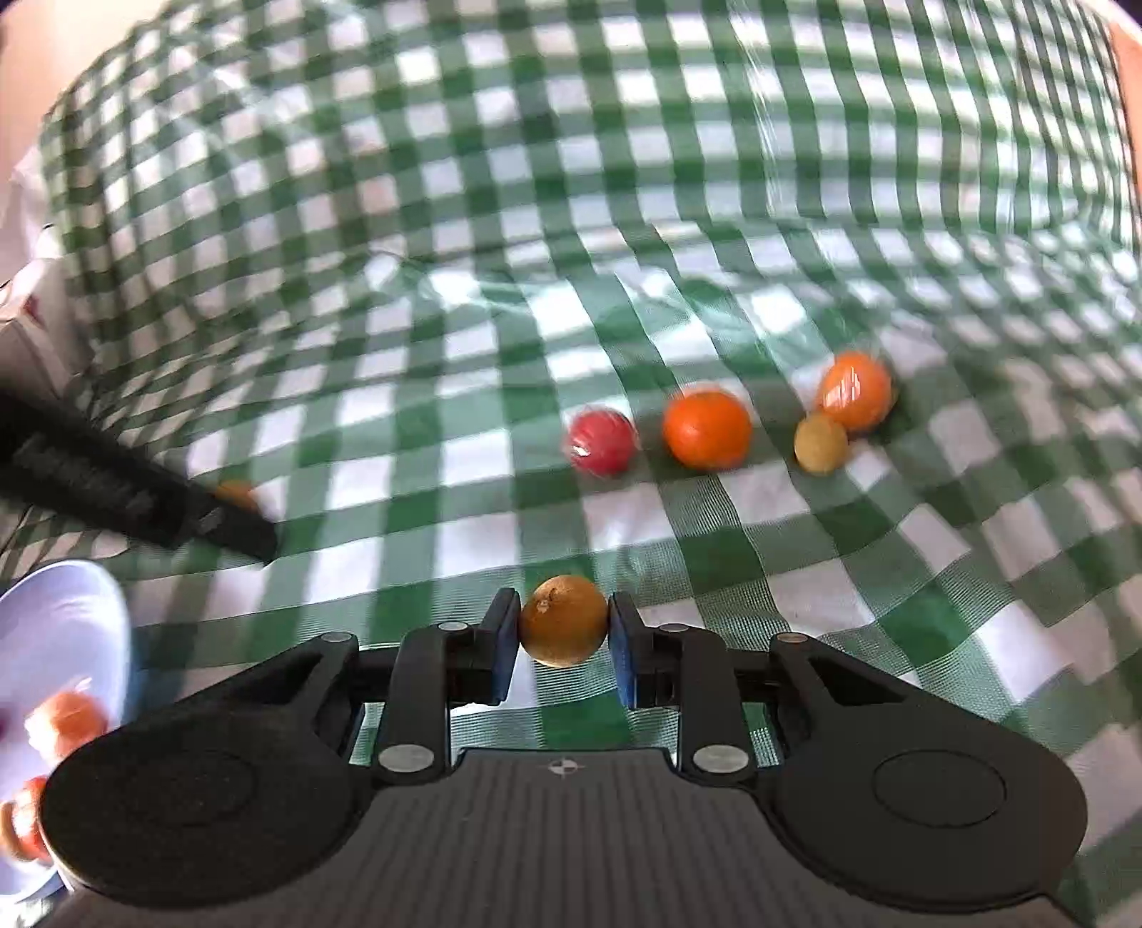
Q1. If the small orange-brown fruit near [564, 620] stays put, does the red fruit near [601, 440] need a nudge closer to the camera or farther from the camera to meet it?
A1. closer

Q2. Would getting the small yellow-green fruit near [821, 442] to the small orange-brown fruit near [564, 620] involve moving it closer to the camera or farther from the camera?
A2. closer

Q3. For horizontal centring in the photo, must the small yellow-green fruit near [821, 442] travel left or right?
A3. left

